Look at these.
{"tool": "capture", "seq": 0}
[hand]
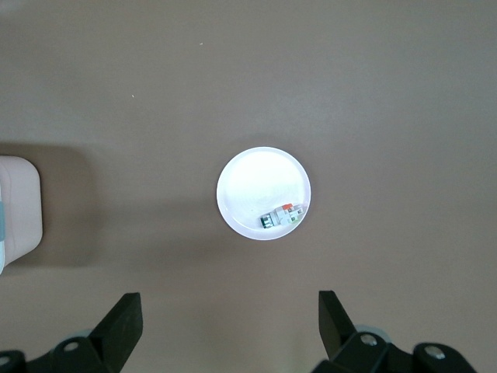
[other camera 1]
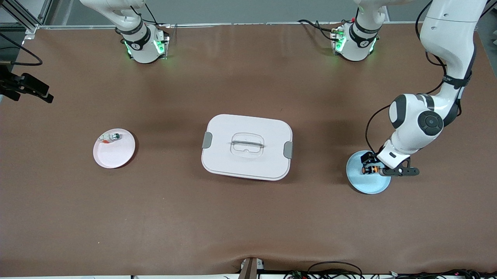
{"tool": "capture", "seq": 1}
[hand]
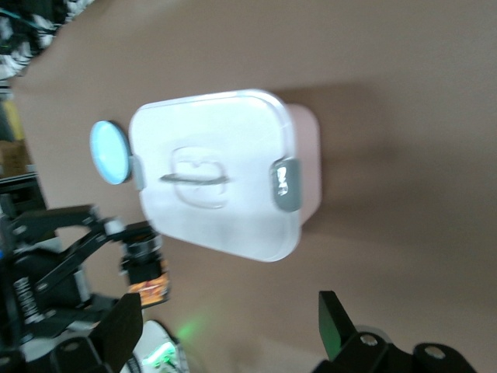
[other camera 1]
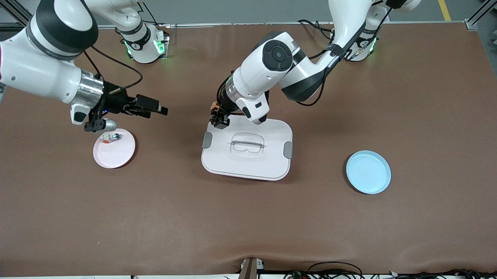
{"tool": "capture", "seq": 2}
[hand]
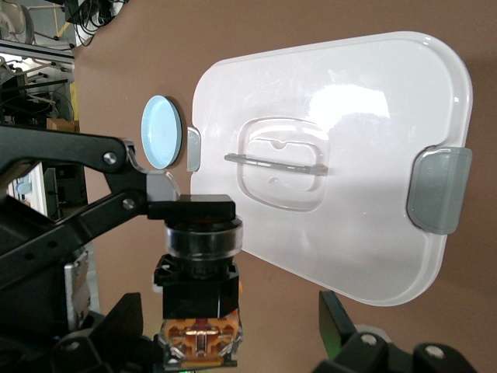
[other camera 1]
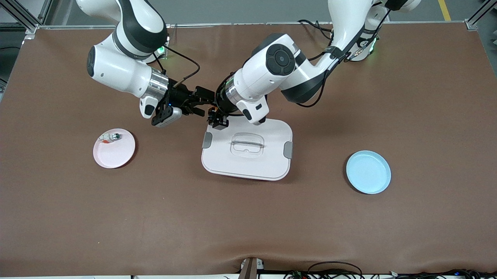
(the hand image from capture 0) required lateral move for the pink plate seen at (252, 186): Right
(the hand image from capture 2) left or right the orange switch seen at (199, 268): Left
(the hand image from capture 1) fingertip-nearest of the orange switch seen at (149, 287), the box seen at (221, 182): The orange switch
